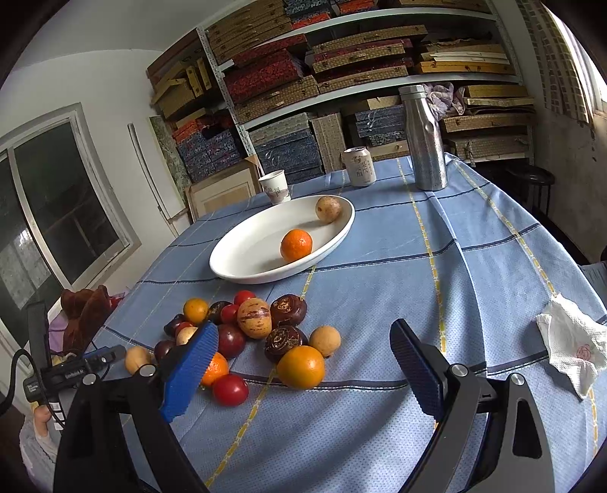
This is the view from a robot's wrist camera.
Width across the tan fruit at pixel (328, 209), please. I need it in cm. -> About 4.4 centimeters.
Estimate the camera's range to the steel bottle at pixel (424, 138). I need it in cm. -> That's 35.1 centimeters.
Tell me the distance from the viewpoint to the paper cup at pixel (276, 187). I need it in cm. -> 58.2 centimeters or so.
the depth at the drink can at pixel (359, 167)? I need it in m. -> Roughly 0.494 meters.
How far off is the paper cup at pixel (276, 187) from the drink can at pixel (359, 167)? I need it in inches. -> Roughly 8.6 inches.
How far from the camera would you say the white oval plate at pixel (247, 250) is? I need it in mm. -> About 427 millimeters from the camera.
